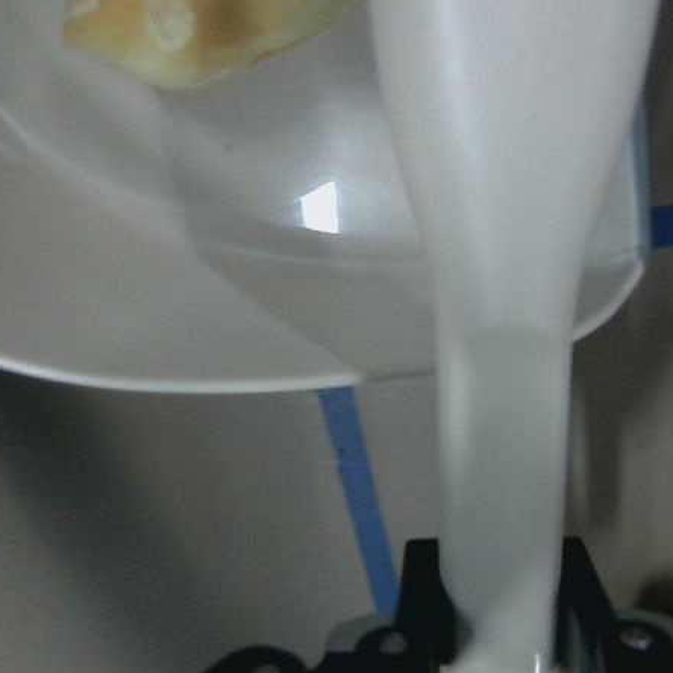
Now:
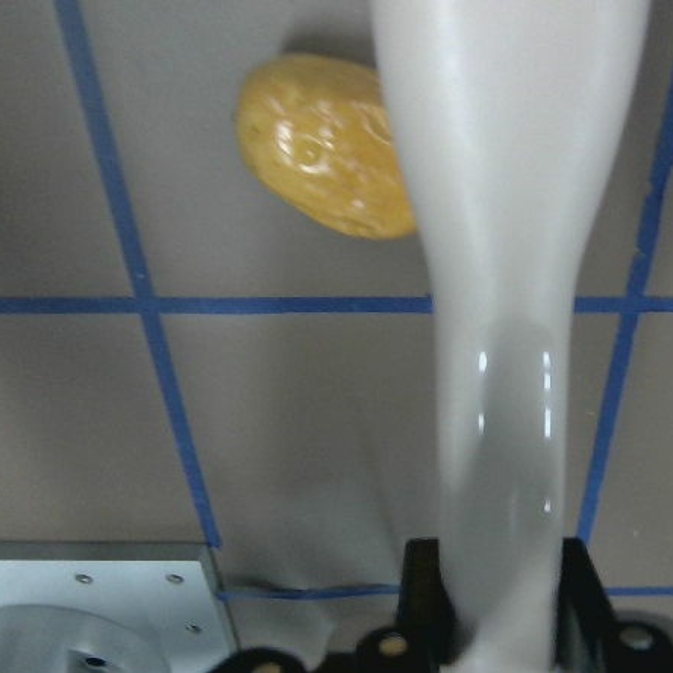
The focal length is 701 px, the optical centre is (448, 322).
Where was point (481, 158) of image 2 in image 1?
moved
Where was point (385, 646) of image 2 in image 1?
on the gripper
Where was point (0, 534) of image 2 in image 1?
out of view
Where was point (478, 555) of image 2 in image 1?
moved
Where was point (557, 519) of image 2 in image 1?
moved
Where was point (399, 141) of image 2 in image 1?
moved
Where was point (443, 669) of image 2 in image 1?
moved
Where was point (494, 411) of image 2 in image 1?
moved
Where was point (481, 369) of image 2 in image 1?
moved
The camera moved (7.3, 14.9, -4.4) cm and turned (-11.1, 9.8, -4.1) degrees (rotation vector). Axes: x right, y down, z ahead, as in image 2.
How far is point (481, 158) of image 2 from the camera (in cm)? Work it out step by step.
Same point in image 1: it moved, so can't triangulate
Depth by eye ≈ 11.1 cm
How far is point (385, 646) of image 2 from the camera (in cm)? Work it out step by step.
Same point in image 1: it moves with the camera, so can't triangulate
Depth by eye ≈ 11.1 cm
